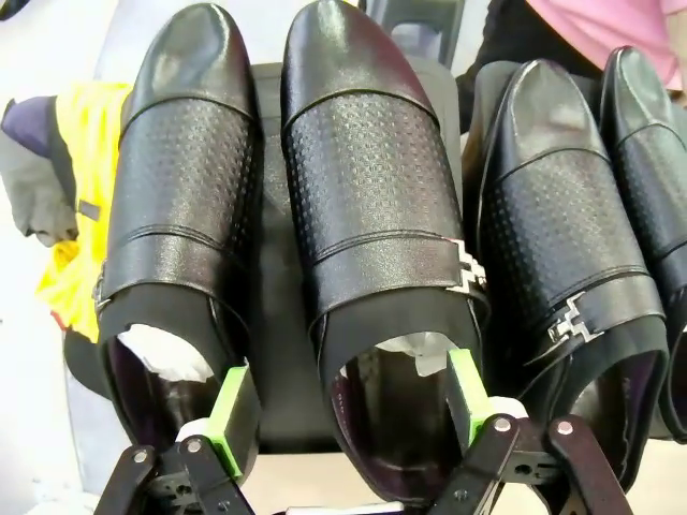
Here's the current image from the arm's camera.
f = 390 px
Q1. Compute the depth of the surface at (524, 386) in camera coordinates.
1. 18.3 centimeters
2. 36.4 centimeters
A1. 1

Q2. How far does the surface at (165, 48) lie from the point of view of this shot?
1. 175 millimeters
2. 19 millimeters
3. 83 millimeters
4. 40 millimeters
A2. 1

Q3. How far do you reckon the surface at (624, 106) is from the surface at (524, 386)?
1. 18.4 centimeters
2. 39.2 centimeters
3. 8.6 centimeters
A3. 1

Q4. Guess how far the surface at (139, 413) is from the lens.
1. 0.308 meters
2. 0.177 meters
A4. 2

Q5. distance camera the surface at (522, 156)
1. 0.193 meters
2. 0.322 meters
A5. 1

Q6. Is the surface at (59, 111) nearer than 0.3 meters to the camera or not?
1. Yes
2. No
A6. 2

